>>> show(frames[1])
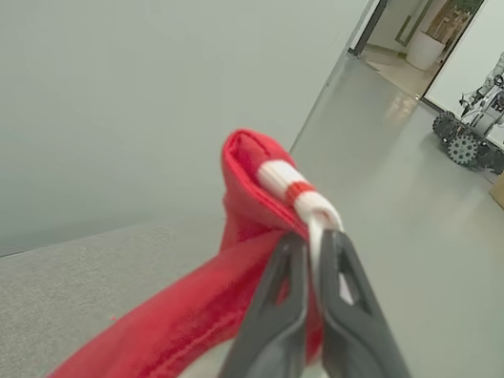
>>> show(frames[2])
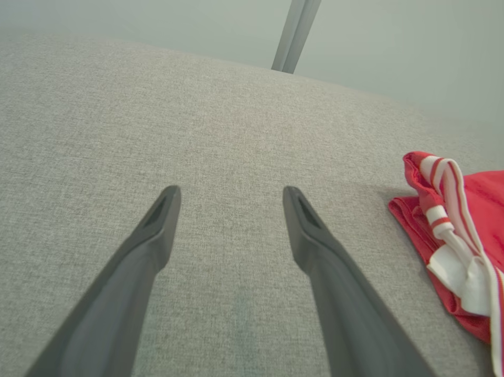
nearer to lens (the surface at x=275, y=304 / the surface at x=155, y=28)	The surface at x=275, y=304
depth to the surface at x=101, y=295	0.06m
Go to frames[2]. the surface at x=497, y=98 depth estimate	0.82m
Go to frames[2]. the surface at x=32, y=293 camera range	0.12m
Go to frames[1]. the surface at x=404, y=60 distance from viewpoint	5.00m
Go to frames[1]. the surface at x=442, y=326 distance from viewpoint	1.70m
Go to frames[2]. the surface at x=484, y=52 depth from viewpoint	0.72m
